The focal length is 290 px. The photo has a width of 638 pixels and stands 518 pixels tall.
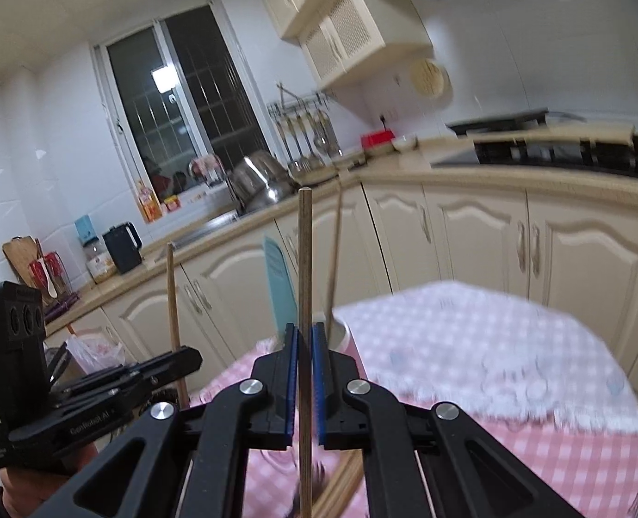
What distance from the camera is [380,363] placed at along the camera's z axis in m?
0.335

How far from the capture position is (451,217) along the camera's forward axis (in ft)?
2.761

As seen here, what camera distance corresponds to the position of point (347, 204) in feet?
4.155

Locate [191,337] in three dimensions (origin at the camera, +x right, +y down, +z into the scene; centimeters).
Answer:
(-55.5, 34.7, 113.4)

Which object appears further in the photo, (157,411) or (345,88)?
(345,88)

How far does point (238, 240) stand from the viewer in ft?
3.691

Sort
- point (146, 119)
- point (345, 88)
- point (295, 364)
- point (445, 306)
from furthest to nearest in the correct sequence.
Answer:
point (345, 88)
point (146, 119)
point (445, 306)
point (295, 364)

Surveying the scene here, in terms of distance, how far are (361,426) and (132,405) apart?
4.80 inches

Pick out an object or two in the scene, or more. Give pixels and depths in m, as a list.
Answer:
- pink cup (349, 341): 0.235 m
- spatula (280, 280): 0.281 m

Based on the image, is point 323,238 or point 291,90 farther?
point 291,90

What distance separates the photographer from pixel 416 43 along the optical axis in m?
1.003

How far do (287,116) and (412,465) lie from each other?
1822 millimetres

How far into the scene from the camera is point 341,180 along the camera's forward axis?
123.1cm

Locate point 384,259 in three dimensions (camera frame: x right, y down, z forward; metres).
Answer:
(0.328, 0.001, 1.403)

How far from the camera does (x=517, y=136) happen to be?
589 millimetres

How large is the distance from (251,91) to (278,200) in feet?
2.835

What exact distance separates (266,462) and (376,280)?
1.236 metres

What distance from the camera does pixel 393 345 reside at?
1.168 ft
